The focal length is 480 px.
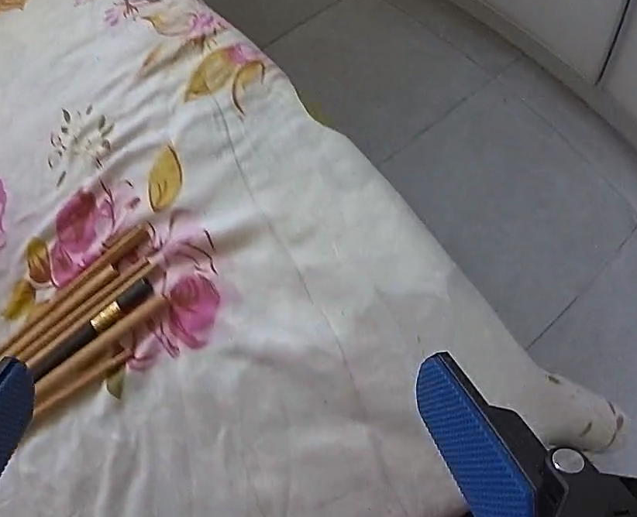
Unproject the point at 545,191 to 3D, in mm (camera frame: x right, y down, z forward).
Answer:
(304, -82, 577)

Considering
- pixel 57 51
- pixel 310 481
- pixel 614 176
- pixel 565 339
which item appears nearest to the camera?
pixel 310 481

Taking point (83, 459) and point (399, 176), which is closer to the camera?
point (83, 459)

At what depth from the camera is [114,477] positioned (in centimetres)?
22.0

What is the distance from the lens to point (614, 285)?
52.3cm

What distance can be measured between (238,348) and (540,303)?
429 mm

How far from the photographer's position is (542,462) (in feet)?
0.25

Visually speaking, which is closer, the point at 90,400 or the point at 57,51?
the point at 90,400

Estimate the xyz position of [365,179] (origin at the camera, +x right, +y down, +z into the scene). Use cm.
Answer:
(2.6, -4.2, 25.9)

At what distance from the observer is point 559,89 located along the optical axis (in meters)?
0.62

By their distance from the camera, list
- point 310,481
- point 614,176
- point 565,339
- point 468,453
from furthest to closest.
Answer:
point 614,176, point 565,339, point 310,481, point 468,453

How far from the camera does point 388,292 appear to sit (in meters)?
0.23

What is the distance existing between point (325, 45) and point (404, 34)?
0.431ft

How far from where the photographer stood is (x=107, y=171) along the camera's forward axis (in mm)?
289

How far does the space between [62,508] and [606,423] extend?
1.037 feet

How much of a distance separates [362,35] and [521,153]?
0.32 m

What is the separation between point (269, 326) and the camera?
23.8cm

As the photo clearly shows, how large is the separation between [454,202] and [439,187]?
28 mm

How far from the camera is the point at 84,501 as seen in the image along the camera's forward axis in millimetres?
216

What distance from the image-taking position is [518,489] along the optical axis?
0.235ft

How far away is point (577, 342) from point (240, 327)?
452 millimetres

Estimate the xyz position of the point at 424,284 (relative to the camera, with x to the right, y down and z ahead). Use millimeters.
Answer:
(52, 13, 232)

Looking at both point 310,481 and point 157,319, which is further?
point 157,319
